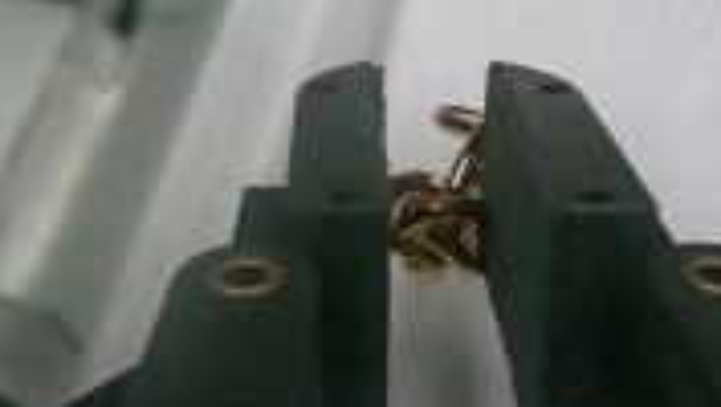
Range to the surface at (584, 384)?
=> 0.083 m
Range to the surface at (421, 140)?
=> 0.130 m
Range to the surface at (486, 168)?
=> 0.105 m
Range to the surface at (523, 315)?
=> 0.088 m
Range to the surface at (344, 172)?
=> 0.084 m
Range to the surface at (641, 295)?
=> 0.076 m
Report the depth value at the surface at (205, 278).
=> 0.074 m
